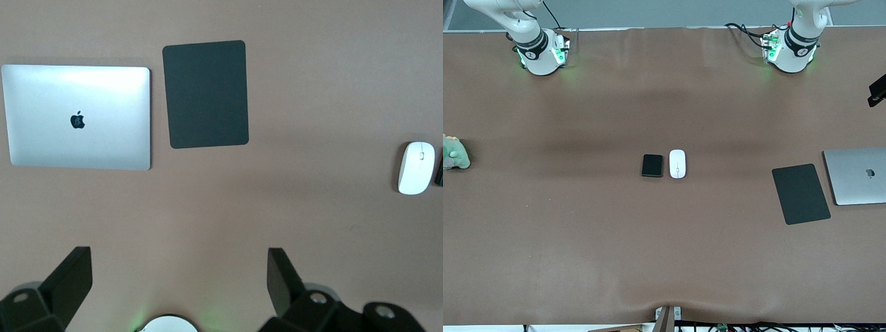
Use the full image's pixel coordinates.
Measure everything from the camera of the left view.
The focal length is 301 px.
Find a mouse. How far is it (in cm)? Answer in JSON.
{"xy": [417, 166], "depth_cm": 60.3}
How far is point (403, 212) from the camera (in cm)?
64.7
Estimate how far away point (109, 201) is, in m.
0.660
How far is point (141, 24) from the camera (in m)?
0.586
